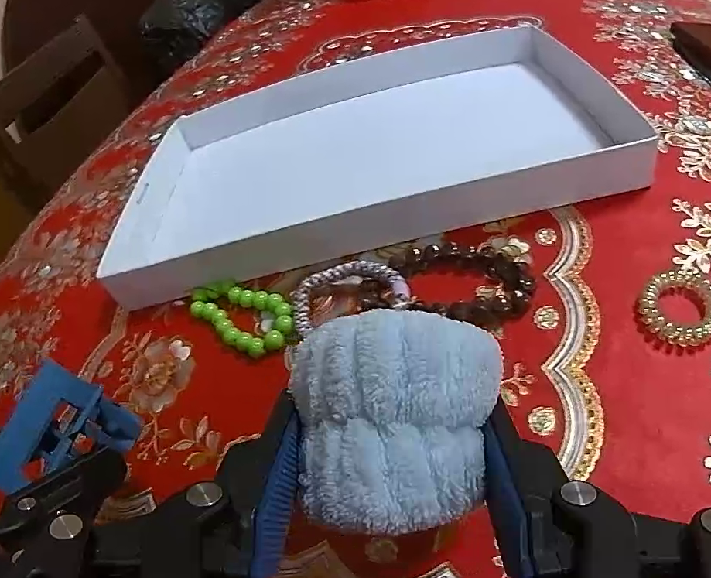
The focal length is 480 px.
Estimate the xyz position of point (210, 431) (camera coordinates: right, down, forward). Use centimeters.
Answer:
(-6.8, 6.6, 20.9)

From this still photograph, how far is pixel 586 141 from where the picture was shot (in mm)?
271

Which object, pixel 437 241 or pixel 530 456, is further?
pixel 437 241

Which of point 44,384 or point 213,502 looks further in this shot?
point 44,384

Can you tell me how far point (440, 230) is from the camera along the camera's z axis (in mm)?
249

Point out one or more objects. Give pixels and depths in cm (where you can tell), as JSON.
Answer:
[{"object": "green bead bracelet", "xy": [242, 317]}, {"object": "gold spiral hair tie", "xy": [679, 309]}, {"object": "fluffy light-blue scrunchie", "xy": [397, 422], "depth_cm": 9.9}, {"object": "empty white tray", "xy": [377, 213], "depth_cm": 23.8}]

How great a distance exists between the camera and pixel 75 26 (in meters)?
0.806

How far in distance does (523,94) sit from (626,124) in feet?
0.357

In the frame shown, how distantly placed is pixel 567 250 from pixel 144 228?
0.285m

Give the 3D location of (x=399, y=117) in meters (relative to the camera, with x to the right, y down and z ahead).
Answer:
(0.033, -0.131, 0.348)

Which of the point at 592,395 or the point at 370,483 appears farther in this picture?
the point at 592,395

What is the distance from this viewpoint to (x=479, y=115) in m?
0.321

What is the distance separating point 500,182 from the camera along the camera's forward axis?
22.6 cm

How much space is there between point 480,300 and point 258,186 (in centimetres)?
19.4

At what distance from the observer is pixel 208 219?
0.327 meters

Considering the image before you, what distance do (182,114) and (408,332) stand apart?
51.2cm

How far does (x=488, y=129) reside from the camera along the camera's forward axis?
0.306m

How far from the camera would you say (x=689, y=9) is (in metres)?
0.406
